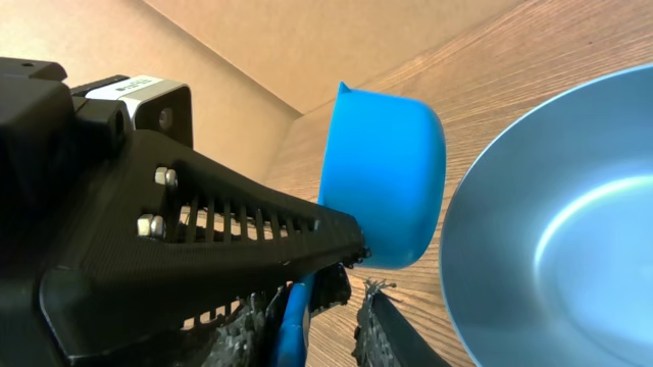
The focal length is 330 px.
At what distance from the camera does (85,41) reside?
68.8cm

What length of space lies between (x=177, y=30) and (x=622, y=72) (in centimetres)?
85.2

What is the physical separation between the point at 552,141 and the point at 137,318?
0.227 metres

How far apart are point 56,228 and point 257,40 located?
2.180 feet

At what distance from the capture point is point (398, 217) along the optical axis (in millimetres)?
116

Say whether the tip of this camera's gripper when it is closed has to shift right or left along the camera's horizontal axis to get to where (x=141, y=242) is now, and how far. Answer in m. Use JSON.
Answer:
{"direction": "left", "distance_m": 0.038}

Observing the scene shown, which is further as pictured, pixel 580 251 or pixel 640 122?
pixel 580 251

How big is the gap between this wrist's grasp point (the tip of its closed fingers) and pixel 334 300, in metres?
0.019

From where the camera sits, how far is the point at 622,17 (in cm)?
28.6

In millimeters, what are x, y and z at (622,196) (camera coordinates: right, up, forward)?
(174, -8, 190)

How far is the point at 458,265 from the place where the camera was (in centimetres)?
20.5

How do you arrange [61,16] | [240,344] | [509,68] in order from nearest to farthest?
1. [240,344]
2. [509,68]
3. [61,16]

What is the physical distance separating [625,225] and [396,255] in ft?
0.506

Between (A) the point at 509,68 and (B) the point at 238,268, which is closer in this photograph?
(B) the point at 238,268

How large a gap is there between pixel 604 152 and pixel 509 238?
0.241ft

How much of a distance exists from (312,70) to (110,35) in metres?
0.450

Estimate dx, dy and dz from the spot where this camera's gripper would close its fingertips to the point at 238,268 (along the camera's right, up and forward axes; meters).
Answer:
(-0.020, 0.014, -0.015)

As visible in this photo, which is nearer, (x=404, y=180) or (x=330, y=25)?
(x=404, y=180)

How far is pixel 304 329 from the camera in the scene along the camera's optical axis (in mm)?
86

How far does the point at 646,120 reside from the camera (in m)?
0.170

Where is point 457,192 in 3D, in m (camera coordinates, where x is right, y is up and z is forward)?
(0.086, -0.006, 0.212)

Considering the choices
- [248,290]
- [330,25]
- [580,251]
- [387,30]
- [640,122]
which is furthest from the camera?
[330,25]

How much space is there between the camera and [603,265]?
0.187 m

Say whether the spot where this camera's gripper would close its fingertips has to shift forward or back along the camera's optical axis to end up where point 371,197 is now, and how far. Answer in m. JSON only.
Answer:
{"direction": "forward", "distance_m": 0.019}

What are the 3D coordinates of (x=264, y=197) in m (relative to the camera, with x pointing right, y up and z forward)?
(-0.019, -0.005, 0.106)

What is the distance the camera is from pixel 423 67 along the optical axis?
51.1 centimetres

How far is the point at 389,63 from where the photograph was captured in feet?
1.913
